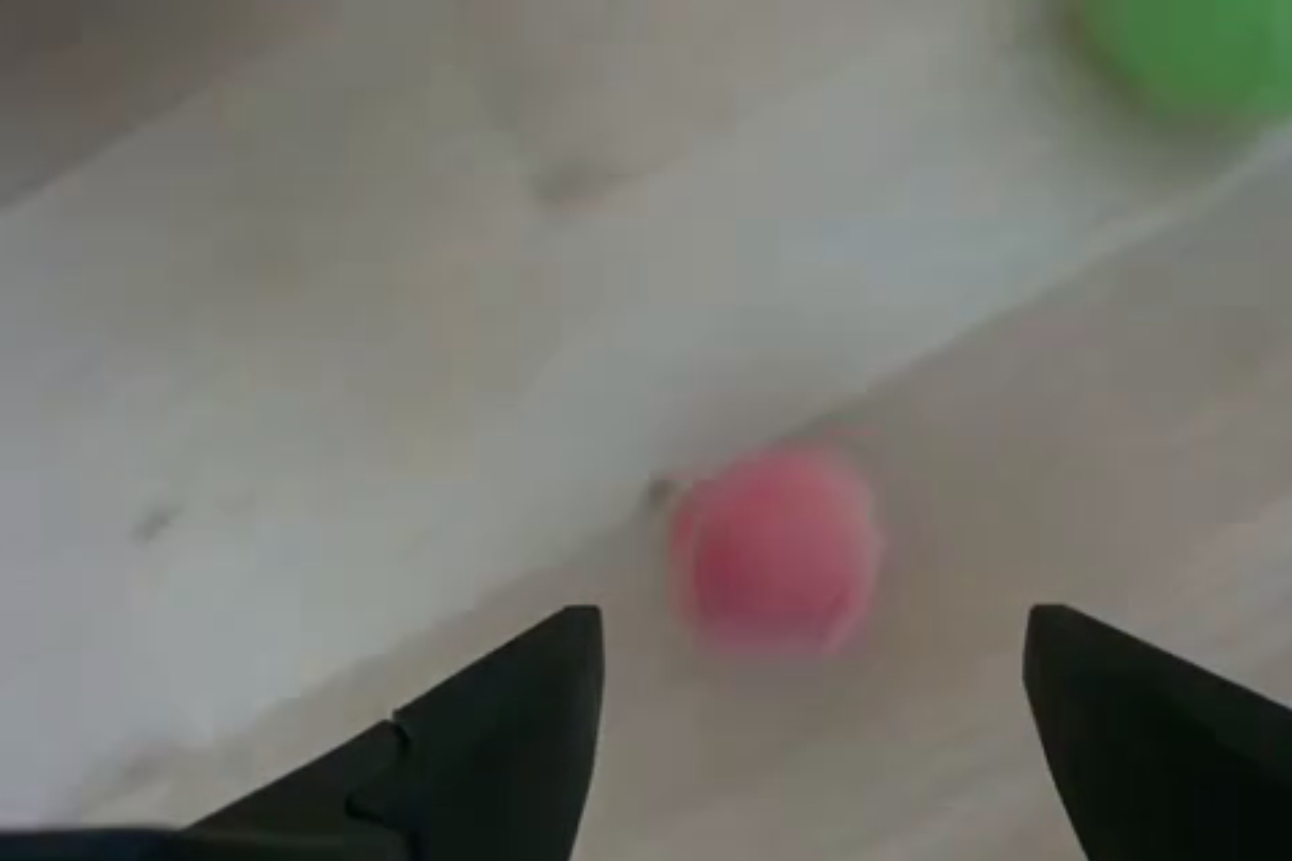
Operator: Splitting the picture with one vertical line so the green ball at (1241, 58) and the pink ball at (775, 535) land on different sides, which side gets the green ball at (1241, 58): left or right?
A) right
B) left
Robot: A
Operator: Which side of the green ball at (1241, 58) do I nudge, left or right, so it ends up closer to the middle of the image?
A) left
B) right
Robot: B
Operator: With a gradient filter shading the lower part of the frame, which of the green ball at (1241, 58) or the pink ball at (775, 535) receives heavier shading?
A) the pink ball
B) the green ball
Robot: A
